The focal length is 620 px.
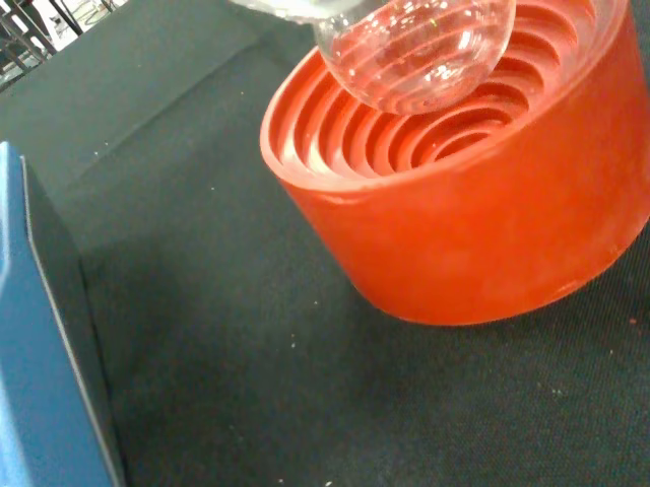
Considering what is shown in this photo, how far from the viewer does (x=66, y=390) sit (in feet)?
0.483

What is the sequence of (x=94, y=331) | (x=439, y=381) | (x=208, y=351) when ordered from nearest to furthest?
(x=439, y=381), (x=208, y=351), (x=94, y=331)

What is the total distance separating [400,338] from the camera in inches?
6.40

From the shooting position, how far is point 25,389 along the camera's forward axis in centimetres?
13.2

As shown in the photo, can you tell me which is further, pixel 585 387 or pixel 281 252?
pixel 281 252

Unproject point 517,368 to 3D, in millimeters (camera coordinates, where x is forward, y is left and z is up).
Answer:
(141, -43, -28)

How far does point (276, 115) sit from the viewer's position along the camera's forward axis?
0.176m

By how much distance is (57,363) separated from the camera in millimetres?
153

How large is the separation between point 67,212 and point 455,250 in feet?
0.820

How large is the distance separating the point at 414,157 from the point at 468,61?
41mm

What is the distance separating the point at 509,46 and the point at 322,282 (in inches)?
3.39

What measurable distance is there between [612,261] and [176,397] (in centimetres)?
12.7

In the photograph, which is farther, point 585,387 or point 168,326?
point 168,326

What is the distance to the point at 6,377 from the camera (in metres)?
0.129

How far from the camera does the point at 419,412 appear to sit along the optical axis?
0.476ft

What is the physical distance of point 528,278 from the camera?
0.467 ft

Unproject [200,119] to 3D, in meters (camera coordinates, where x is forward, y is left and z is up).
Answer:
(0.327, 0.067, 0.066)
